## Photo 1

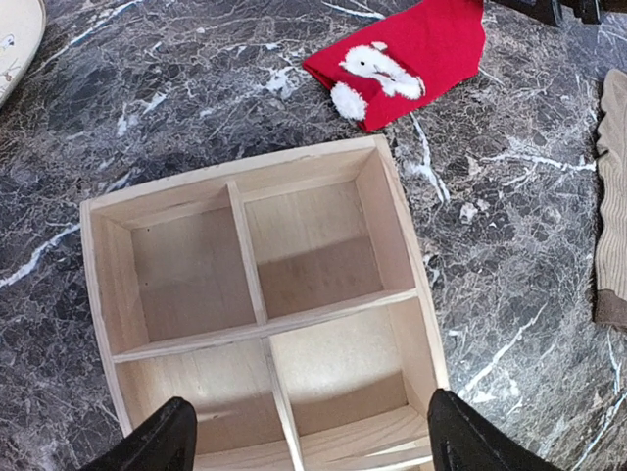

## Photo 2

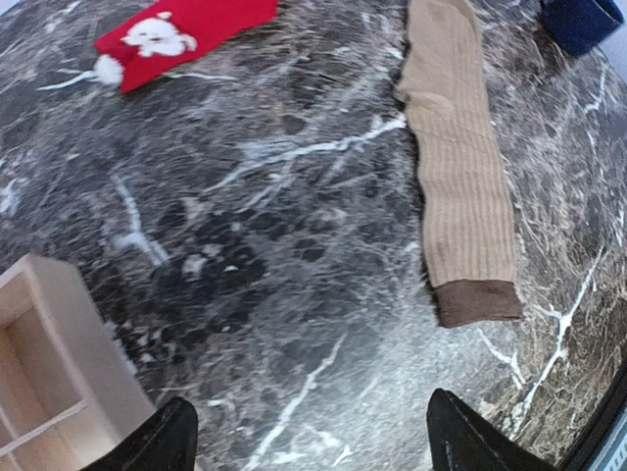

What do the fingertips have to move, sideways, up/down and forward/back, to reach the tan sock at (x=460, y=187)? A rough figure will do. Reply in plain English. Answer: Travel 11 centimetres to the right, 3 centimetres up and 16 centimetres forward.
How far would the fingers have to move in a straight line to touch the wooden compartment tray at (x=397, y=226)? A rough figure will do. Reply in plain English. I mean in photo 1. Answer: About 10 centimetres from the wooden compartment tray at (x=397, y=226).
